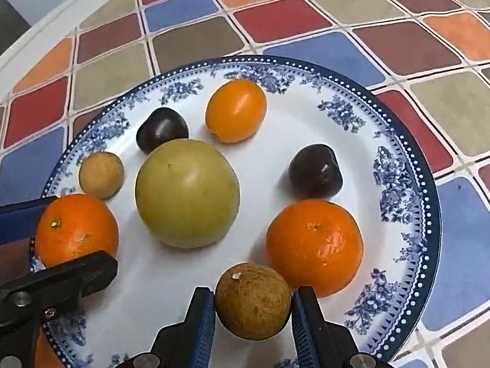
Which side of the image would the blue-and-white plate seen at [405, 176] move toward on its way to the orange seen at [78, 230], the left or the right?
left
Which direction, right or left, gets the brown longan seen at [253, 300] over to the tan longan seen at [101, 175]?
left
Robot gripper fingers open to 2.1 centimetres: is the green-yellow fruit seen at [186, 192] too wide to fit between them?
yes
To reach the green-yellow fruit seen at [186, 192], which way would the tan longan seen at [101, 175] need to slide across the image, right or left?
right
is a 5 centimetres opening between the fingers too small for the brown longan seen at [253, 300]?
no
